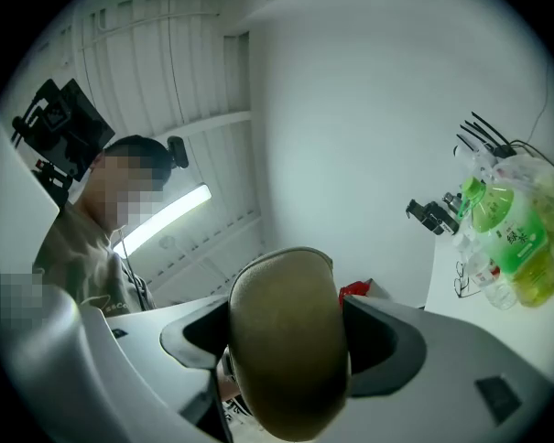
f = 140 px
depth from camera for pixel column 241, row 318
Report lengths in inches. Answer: Estimated at 2.9 inches.
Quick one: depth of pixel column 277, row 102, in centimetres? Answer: It's 105.8 centimetres away.
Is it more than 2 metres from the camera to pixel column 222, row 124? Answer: Nope.
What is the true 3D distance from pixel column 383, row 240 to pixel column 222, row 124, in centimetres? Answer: ~194.6 centimetres
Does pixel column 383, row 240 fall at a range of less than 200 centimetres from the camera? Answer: Yep.
